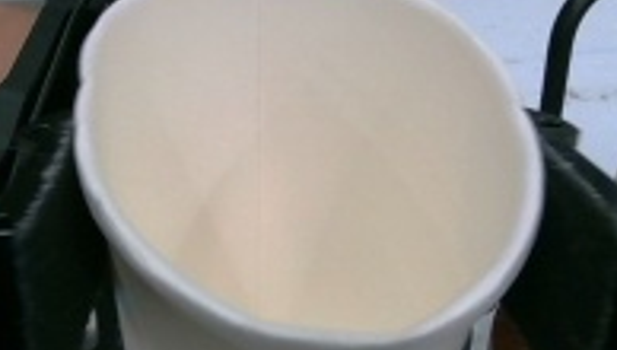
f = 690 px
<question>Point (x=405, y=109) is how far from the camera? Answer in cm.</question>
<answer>10.4 cm</answer>
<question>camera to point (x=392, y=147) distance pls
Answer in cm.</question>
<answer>10.7 cm</answer>
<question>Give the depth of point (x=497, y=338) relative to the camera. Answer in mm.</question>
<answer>245 mm</answer>
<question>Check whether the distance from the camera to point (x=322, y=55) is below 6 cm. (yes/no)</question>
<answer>no</answer>
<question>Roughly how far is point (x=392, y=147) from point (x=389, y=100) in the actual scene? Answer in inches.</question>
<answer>0.3 in</answer>
